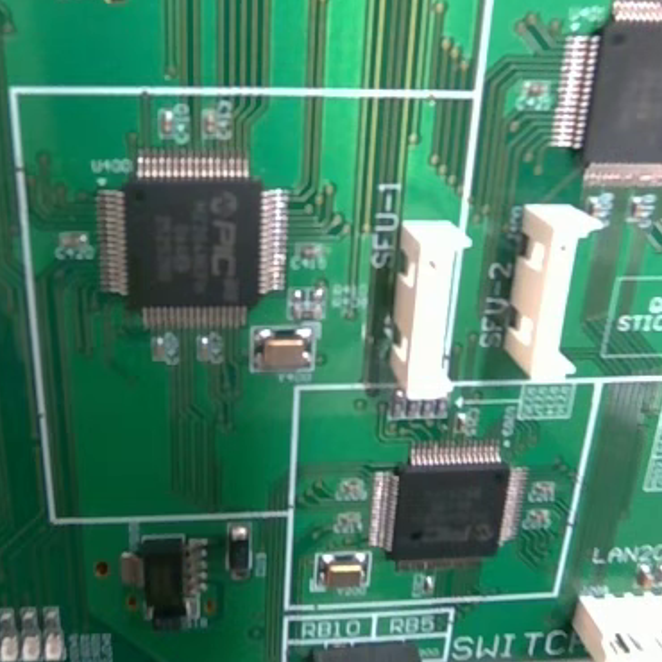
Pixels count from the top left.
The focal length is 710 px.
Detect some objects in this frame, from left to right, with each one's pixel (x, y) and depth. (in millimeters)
1. black square microchip: [163, 559], 61 mm
2. black square microchip: [192, 242], 51 mm
3. white plastic connector: [430, 249], 50 mm
4. black square microchip: [442, 512], 61 mm
5. white plastic connector: [543, 278], 52 mm

